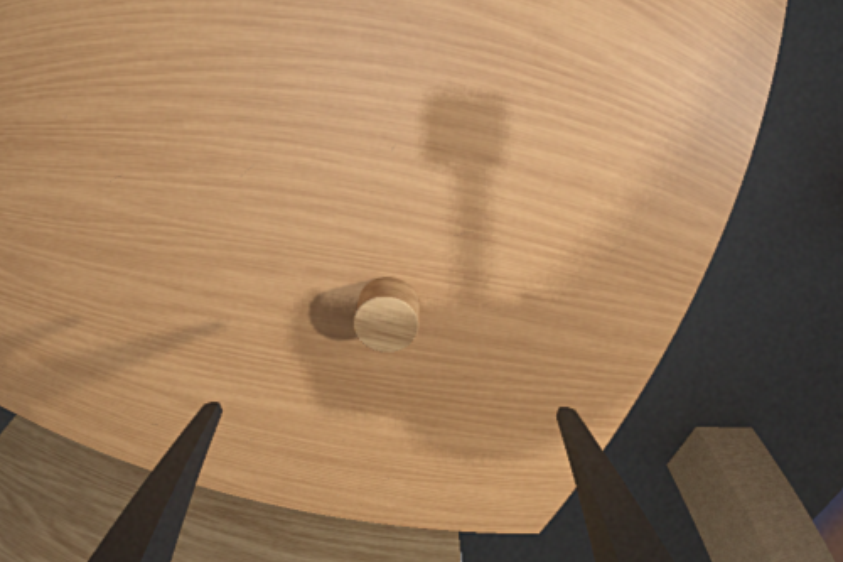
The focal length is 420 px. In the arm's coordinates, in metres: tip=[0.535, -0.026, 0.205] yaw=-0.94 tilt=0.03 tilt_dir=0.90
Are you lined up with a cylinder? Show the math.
Cylinder: at (386, 314)
Going straight down, the gripper lands at: (399, 254)
Error right in the image ≈ -0.005 m
Error up in the image ≈ -0.022 m
Image right, in the arm's axes = (cos(yaw), sin(yaw)) = (cos(-0.94), sin(-0.94)) = (0.590, -0.808)
Image up, in the arm's axes = (-sin(yaw), cos(yaw)) = (0.808, 0.590)
Move = error right · image right + error up · image up = -0.005 · (0.590, -0.808) + (-0.022) · (0.808, 0.590) = (-0.021, -0.009) m
New position = tip + move = (0.535, -0.026) + (-0.021, -0.009) = (0.514, -0.035) m
Length of the move = √((-0.021)² + (-0.009)²) = 0.023 m
Lined up (within 0.02 m)? 0.023 ≥ 0.02, so no
